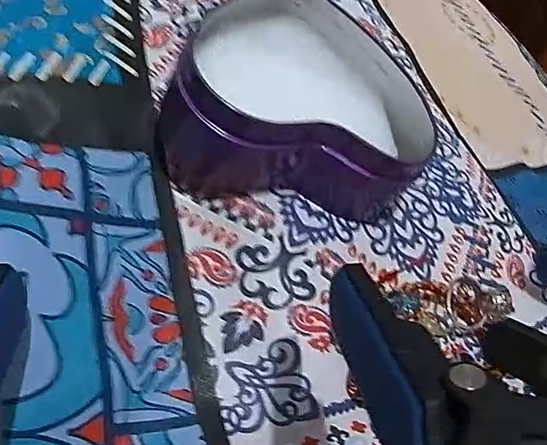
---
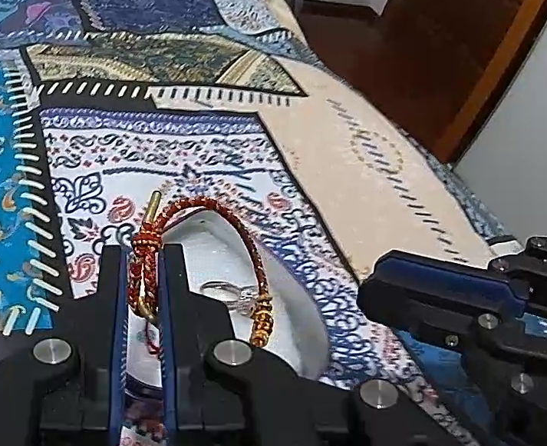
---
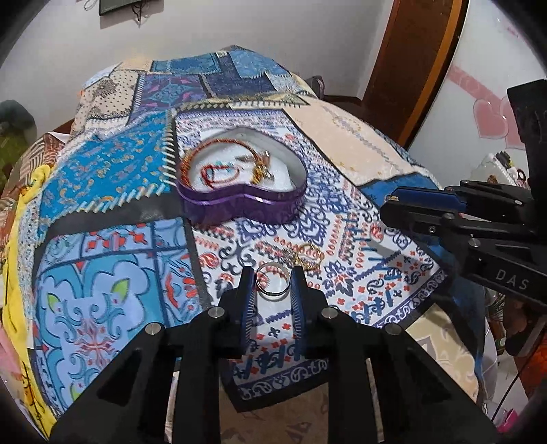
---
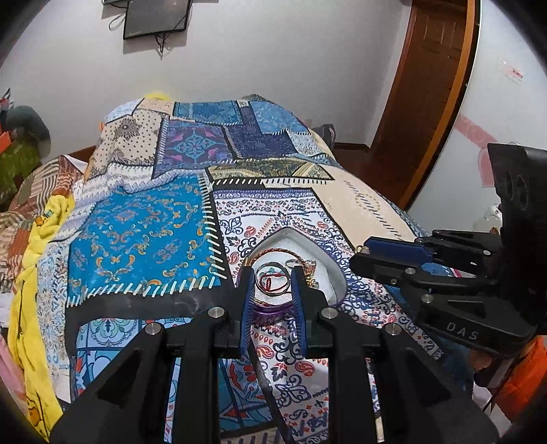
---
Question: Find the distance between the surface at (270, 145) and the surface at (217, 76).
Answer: Approximately 96.4 centimeters

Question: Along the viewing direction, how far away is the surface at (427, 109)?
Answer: Approximately 127.3 centimeters

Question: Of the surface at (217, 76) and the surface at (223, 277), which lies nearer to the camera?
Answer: The surface at (223, 277)

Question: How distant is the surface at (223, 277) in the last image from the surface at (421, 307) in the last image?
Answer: Approximately 18.3 centimeters

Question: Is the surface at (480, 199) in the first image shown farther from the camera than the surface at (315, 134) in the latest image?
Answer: Nope

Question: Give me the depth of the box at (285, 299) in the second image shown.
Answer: Approximately 22.1 centimeters

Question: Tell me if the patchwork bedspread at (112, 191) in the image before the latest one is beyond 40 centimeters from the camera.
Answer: Nope

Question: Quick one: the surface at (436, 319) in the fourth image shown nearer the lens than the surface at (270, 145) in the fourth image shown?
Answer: Yep

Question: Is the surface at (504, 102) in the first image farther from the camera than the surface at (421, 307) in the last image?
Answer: Yep

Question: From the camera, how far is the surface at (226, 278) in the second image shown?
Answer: Approximately 21.8 centimeters

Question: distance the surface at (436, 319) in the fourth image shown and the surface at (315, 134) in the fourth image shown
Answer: Approximately 78.0 centimeters

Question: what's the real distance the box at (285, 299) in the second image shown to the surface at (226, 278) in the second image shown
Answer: Approximately 2.9 centimeters

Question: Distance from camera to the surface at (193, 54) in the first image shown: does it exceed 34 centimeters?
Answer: Nope

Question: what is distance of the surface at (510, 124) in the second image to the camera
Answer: Approximately 119.2 centimeters

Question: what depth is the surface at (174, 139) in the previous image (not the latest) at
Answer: Approximately 21.8 centimeters

